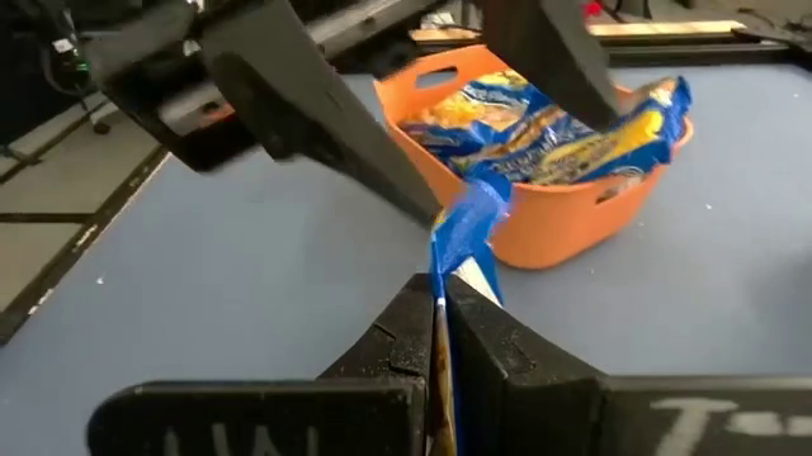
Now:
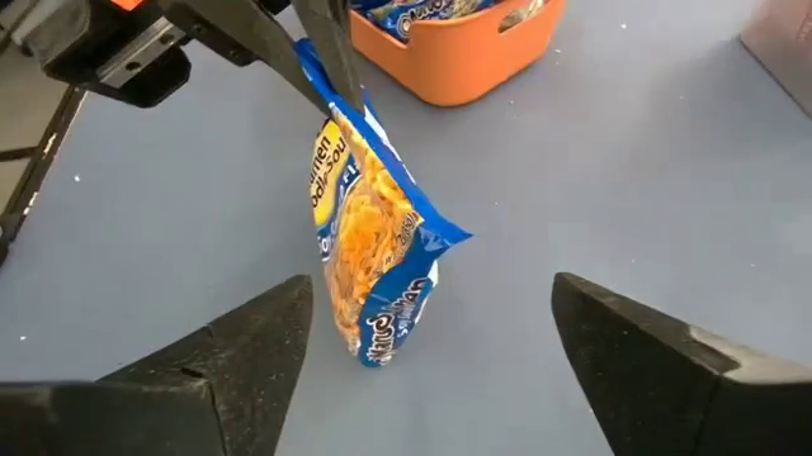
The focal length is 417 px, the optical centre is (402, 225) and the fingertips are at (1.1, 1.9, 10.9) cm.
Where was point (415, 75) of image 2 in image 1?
[501, 235]
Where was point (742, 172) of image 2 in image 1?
out of view
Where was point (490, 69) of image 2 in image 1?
[577, 237]
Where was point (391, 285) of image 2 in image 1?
out of view
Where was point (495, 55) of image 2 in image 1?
[586, 224]
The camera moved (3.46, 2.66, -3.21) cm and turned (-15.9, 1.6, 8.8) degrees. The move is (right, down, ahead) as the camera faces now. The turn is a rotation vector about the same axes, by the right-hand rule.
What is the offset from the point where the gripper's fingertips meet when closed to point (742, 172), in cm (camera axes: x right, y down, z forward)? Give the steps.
Match in image 1: out of view, so can't triangulate
Estimated depth ≈ 24.5 cm
Right of the camera ≈ 20.3 cm
Down from the camera ≈ -3.2 cm
From the fingertips = (right, down, depth) - fingertips = (20.3, -3.2, 24.5) - (1.1, 1.9, 10.9) = (19.2, -5.1, 13.6) cm
Would closing now pinch that exact spot? no
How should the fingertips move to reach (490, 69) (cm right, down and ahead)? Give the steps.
Match in image 1: (577, 237)
Lens distortion: small
Corrected for the turn = (577, 237) rotated by (15.9, -1.6, -8.8) degrees = (561, 93)
Disparity in x = 561 - 490 = 71 px
Pixels from centre = 561 - 402 = 159 px
Depth = (focal length × move right - pixels from centre × move ahead) / disparity = (417 × 3.46 - 159 × (-3.21)) / 71 = (1442.82 - (-510.39)) / 71 = 1953.21 / 71 = 27.5 cm
Right of the camera = (x - centre x) × depth / focal length = (490 - 402) × 27.5 / 417 = 5.8 cm
Down from the camera = (y - centre y) × depth / focal length = (69 - 225) × 27.5 / 417 = -10.3 cm
From the fingertips = (right, down, depth) - fingertips = (5.8, -10.3, 27.5) - (1.1, 1.9, 10.9) = (4.7, -12.2, 16.6) cm
Would closing now pinch that exact spot? no
